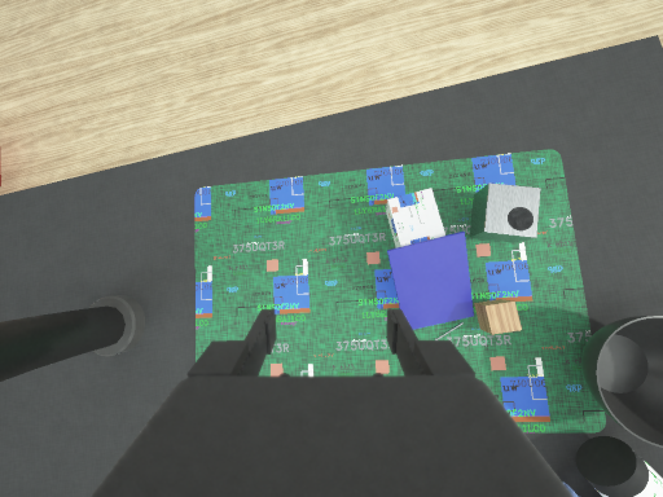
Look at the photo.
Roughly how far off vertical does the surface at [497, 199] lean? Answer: About 90 deg
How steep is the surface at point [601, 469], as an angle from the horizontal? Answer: About 90 deg
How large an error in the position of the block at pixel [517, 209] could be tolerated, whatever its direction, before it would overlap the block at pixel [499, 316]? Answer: About 3.1 inches
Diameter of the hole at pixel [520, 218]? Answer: About 1.2 inches
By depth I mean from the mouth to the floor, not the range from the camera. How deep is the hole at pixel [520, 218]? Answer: About 1.5 inches
